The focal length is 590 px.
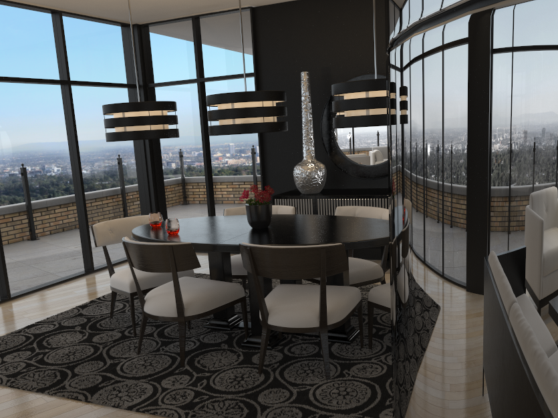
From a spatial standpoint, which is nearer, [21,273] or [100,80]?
[21,273]

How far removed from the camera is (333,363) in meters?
3.53

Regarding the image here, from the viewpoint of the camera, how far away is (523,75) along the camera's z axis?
25cm

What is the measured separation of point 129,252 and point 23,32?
3.20 m

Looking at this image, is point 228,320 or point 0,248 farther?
point 0,248

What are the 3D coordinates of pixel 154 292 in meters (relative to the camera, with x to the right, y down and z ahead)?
(-0.83, 0.56, 3.88)

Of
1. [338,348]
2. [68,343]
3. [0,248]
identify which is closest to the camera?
[338,348]

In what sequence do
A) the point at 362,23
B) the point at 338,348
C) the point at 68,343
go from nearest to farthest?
the point at 338,348
the point at 68,343
the point at 362,23

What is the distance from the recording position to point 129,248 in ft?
12.1

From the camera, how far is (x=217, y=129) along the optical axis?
12.7ft

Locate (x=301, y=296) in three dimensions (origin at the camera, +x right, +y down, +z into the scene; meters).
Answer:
(0.14, 0.53, 3.54)

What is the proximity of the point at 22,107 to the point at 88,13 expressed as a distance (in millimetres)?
1307

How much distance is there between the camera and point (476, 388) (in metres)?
0.30

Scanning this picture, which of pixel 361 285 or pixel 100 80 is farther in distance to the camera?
pixel 100 80

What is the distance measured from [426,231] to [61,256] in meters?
6.27

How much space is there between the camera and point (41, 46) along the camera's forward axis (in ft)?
19.5

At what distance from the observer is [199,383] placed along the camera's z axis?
3355 mm

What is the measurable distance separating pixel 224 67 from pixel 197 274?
240 centimetres

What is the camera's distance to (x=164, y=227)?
173 inches

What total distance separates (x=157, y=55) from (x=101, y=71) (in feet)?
2.48

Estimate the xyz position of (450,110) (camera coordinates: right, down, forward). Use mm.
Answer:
(86, -49, 303)

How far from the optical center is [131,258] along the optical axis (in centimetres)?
374

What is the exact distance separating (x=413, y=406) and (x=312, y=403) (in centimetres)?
279
